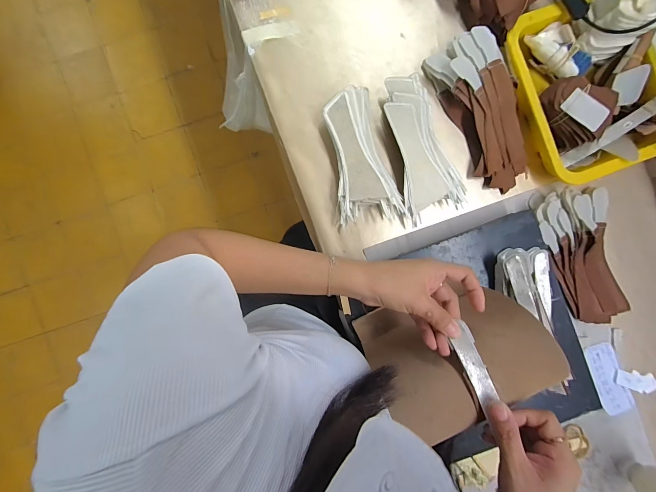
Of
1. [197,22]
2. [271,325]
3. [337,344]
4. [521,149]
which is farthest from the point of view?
[197,22]

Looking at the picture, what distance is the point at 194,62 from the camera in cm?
119.4

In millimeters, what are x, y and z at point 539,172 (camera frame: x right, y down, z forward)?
(338, -117, 484)

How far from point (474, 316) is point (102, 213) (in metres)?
1.399

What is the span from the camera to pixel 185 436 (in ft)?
0.438

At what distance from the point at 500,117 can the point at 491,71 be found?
0.064 meters

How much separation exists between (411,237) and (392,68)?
26.6cm

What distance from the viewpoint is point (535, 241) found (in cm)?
43.0

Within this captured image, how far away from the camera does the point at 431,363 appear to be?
0.328m

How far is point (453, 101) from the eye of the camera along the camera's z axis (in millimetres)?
464

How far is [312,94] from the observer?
475 millimetres

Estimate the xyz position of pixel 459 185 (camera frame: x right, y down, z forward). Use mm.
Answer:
(198, -90, 454)

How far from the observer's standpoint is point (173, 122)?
4.037 feet

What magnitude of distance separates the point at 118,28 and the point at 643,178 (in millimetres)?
1667

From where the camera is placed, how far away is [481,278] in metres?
0.431

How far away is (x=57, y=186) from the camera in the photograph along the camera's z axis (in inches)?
47.53

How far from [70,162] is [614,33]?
1644 mm

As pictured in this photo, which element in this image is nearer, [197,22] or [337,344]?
[337,344]

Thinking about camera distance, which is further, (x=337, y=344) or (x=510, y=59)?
(x=510, y=59)

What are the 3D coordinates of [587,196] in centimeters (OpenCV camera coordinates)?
(39.1, -7.4, 45.5)

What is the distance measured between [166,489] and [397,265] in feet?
0.796

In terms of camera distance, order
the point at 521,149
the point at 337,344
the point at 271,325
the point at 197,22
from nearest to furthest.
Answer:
the point at 337,344 → the point at 271,325 → the point at 521,149 → the point at 197,22

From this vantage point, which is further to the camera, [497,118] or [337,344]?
[497,118]
